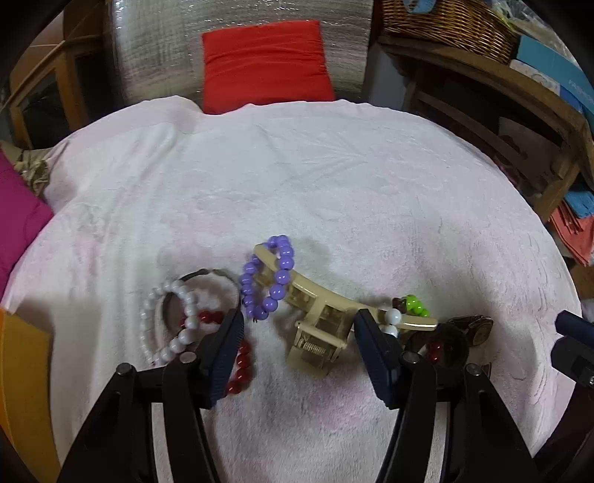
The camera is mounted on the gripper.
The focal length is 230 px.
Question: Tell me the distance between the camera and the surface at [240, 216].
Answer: 20.0 cm

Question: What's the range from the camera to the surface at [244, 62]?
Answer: 48.9 cm

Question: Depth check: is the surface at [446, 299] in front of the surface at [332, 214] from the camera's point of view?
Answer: yes

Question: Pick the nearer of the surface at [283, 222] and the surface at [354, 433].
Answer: the surface at [354, 433]

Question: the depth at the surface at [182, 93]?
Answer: 63.6 cm

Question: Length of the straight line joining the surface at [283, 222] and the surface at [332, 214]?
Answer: 4.6 cm

